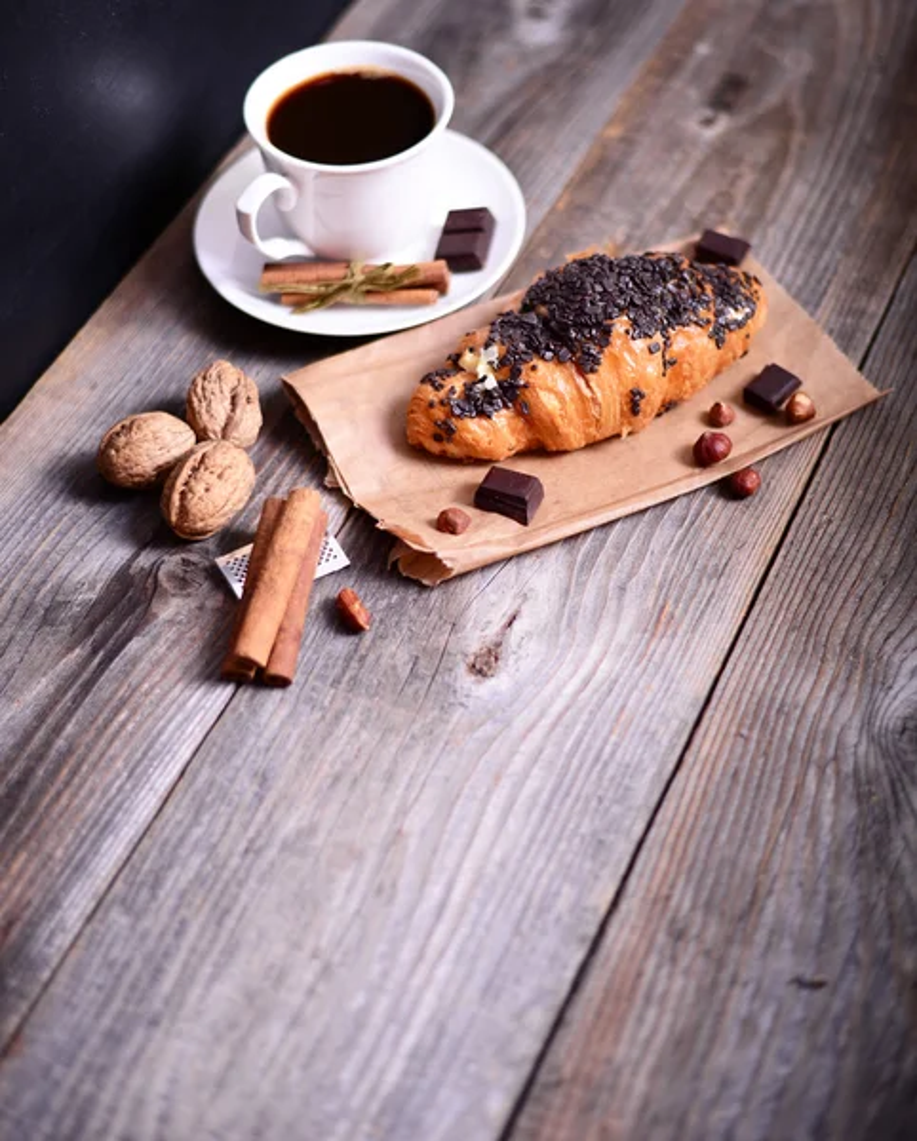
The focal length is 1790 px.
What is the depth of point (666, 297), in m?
0.73
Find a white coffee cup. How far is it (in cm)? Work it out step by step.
Position in the image: (343, 189)
Opposite edges: (309, 255), (389, 44)
Size in the image = √((389 - 309)² + (255 - 44)²) = 226 px
Physical size ≈ 9.5 cm
Depth = focal length · physical size / size in the image = 1790 · 9.5 / 226 = 75.2 cm
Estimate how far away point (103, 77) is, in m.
0.74
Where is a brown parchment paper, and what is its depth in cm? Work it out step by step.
Position in the image: (569, 480)
Opposite edges: (330, 463), (877, 394)
Size in the image = √((877 - 330)² + (463 - 394)²) = 551 px
Physical size ≈ 22.5 cm
Depth = focal length · physical size / size in the image = 1790 · 22.5 / 551 = 73.1 cm
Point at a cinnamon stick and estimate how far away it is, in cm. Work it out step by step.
Position in the image: (339, 272)
Opposite edges: (261, 274), (448, 274)
Size in the image = 448 - 261 = 187 px
Physical size ≈ 7.9 cm
Depth = focal length · physical size / size in the image = 1790 · 7.9 / 187 = 75.6 cm
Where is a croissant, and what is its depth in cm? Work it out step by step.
Position in the image: (586, 356)
Opposite edges: (408, 432), (761, 288)
Size in the image = √((761 - 408)² + (432 - 288)²) = 381 px
Physical size ≈ 15.3 cm
Depth = focal length · physical size / size in the image = 1790 · 15.3 / 381 = 71.9 cm
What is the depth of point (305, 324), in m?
0.75
